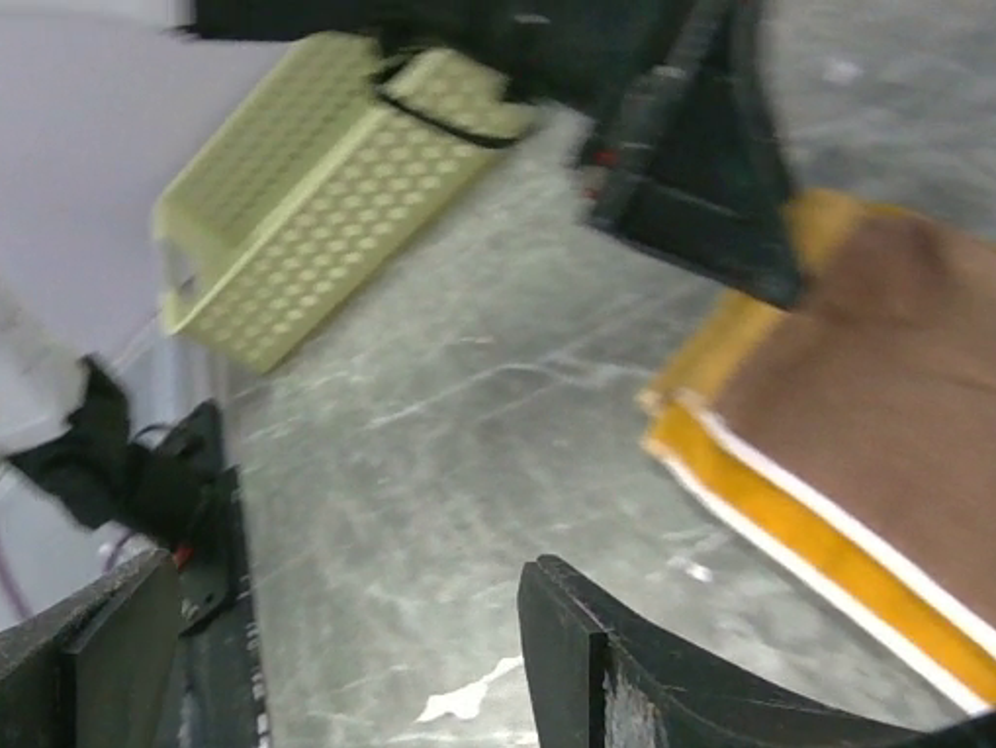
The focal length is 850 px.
How much space is there between your fingertips and the brown towel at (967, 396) in centimetres? Format: JSON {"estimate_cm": 25.7}
